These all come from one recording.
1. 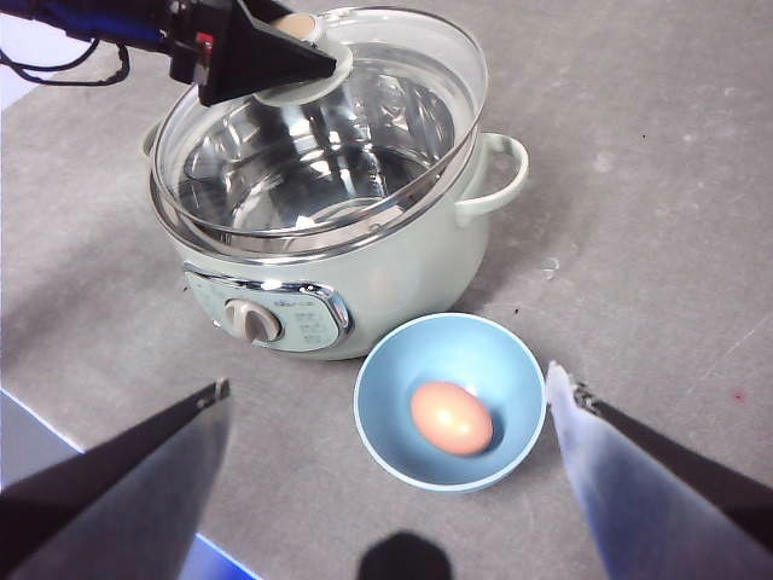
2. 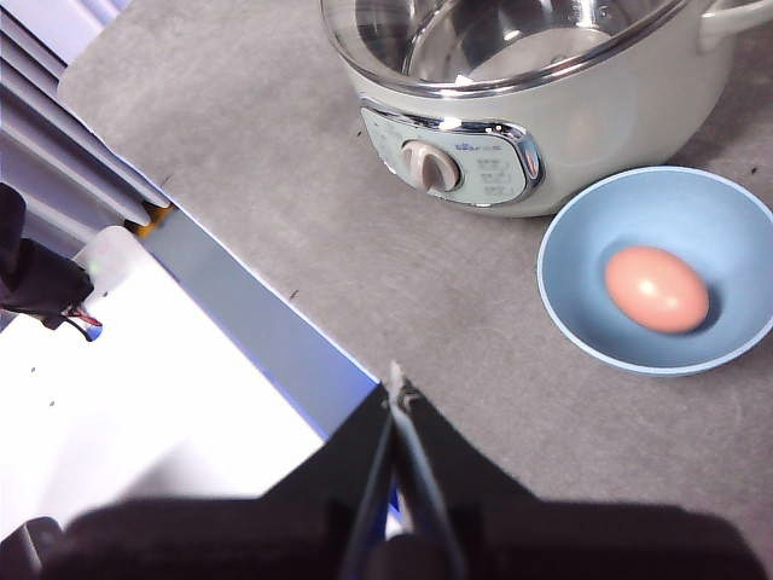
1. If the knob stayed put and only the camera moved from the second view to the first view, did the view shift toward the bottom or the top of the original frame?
the top
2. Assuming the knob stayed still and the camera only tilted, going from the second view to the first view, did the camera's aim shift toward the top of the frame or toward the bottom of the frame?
toward the top of the frame
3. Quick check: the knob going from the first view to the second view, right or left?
right
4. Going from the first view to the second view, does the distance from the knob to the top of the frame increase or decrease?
decrease
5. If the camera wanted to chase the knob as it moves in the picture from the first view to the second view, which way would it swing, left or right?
right
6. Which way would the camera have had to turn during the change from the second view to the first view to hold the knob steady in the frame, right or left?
left
